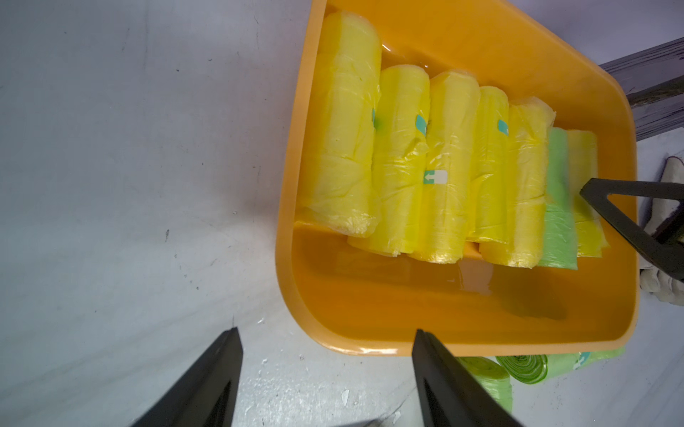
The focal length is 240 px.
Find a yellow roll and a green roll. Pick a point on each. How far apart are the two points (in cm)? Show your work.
Yellow roll: pixel (402, 113), depth: about 17.2 cm
Green roll: pixel (559, 257), depth: about 22.4 cm
Gap in the image plane: about 19.3 cm
Depth gap = 22.4 - 17.2 = 5.2 cm
Total distance = sqrt(gap in the image plane^2 + depth gap^2) = sqrt(19.3^2 + 5.2^2) = 20.0 cm
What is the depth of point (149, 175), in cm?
15.6
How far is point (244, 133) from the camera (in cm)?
17.9
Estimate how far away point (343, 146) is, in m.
0.147
